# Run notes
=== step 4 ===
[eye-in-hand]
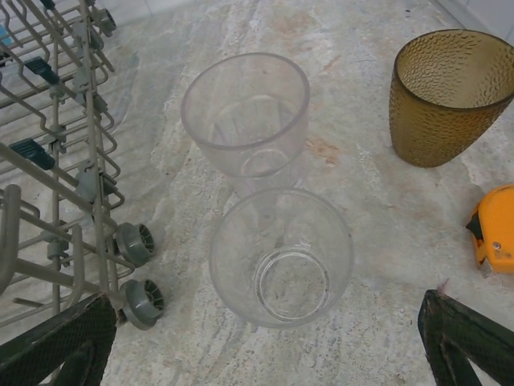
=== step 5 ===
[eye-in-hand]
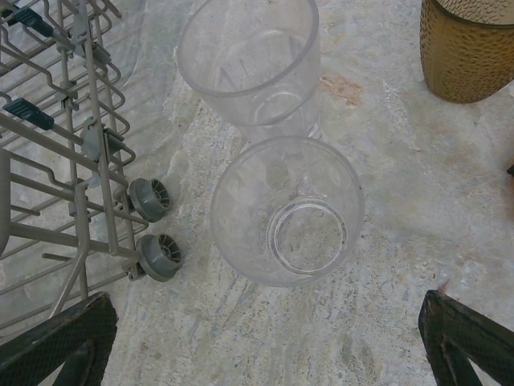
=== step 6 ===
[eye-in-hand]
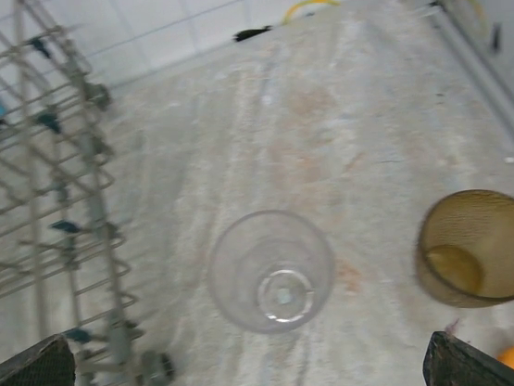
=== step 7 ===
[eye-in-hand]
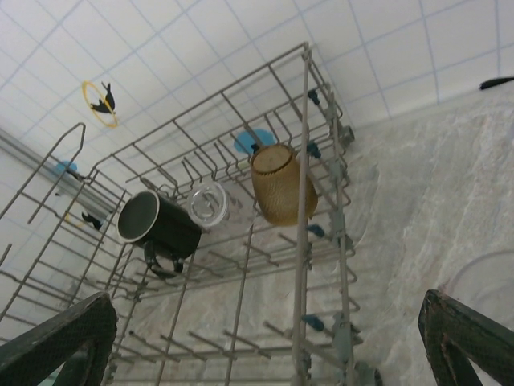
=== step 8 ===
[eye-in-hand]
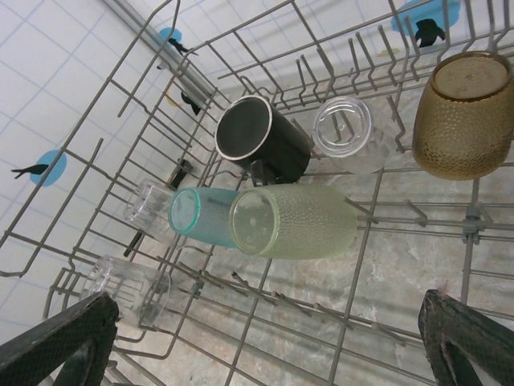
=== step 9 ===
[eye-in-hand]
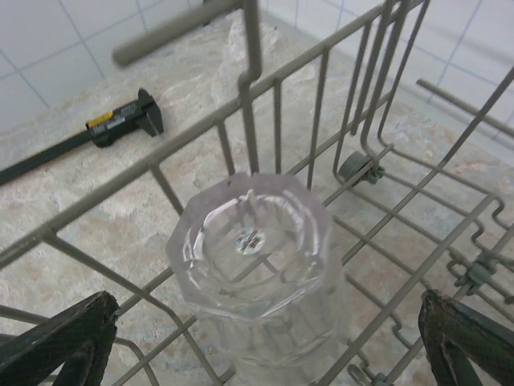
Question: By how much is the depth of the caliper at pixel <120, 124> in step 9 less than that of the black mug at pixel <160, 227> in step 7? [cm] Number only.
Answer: 10.2

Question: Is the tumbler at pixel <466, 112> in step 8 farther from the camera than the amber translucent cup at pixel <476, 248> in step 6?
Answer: no

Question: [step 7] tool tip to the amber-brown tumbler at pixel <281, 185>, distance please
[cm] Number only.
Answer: 24.9

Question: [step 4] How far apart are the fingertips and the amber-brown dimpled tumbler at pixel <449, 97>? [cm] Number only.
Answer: 23.7

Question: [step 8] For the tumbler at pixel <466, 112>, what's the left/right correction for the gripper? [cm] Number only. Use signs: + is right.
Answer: 13.8

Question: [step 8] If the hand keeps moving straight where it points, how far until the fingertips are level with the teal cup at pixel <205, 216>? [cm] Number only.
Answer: 22.8

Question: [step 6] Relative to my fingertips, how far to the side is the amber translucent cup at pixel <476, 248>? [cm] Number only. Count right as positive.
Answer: 17.9

